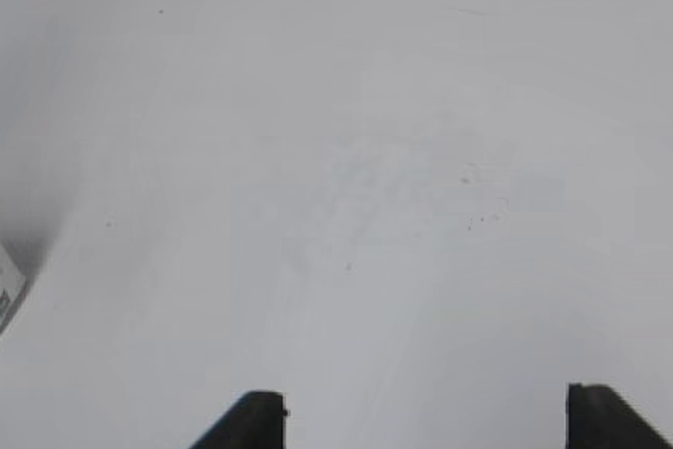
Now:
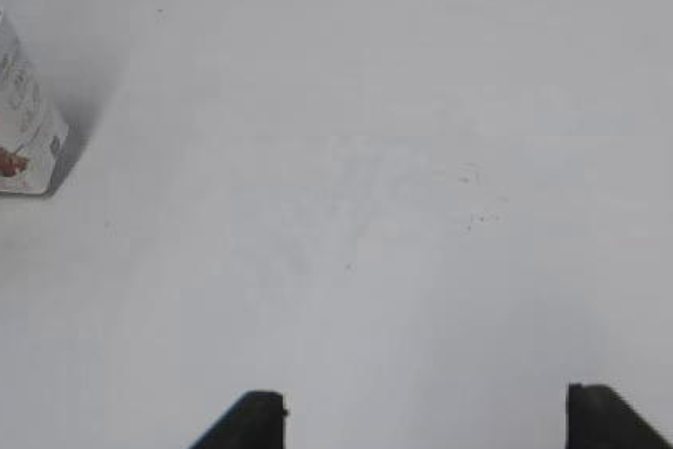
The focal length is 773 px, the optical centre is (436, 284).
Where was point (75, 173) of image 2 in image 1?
[77, 182]
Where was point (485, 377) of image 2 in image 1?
[487, 387]
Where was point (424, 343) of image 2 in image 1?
[426, 354]
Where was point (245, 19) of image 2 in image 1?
[247, 27]
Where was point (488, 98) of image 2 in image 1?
[490, 107]
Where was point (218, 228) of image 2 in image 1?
[221, 237]
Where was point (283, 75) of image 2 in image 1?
[285, 83]
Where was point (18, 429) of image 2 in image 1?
[21, 440]
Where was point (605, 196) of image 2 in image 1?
[607, 206]
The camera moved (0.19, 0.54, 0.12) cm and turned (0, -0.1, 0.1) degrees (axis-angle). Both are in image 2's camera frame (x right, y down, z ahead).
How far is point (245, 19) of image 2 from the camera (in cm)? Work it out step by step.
Match in image 1: (247, 27)
Lens distortion: small
Corrected for the turn = (247, 27) rotated by (0, 0.1, -0.1) degrees = (248, 27)
Disparity in y = 27 − 19 = 8 px, too small to triangulate
Depth ≈ 56.0 cm
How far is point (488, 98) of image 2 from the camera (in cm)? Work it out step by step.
Match in image 1: (490, 107)
Lens distortion: small
Corrected for the turn = (490, 107) rotated by (0, 0.1, -0.1) degrees = (491, 107)
Disparity in y = 107 − 98 = 9 px, too small to triangulate
Depth ≈ 51.5 cm
